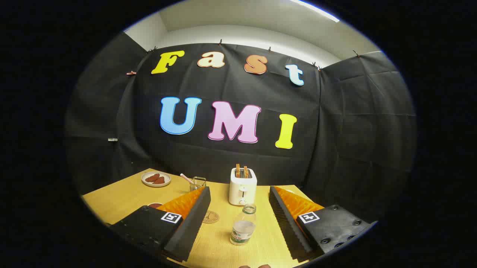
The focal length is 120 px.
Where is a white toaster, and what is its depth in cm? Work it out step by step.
Location: (240, 194)
Edge pixels: (229, 186), (256, 187)
Size in pixels = sqrt((256 - 229)**2 + (187 - 186)**2) = 27 px
True size ~ 11.5 cm
Depth = focal length * true size / size in pixels = 120 * 11.5 / 27 = 51.1 cm
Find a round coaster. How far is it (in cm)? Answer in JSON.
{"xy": [211, 218], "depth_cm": 36.2}
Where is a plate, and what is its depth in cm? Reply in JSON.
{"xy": [148, 174], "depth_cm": 59.3}
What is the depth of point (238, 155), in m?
0.81
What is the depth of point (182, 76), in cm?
75.9
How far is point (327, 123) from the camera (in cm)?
83.5
